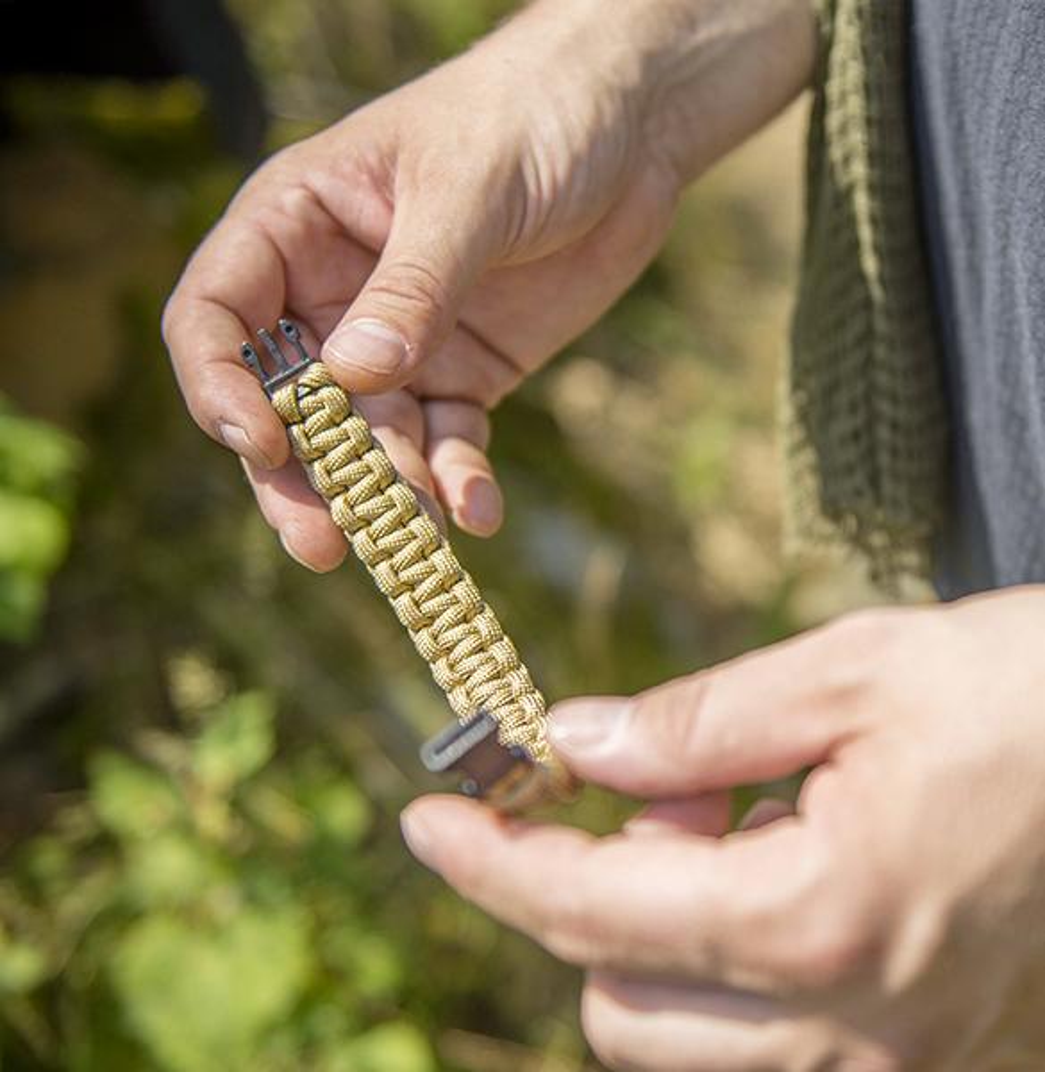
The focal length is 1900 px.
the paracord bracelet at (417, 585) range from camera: 50.5 centimetres
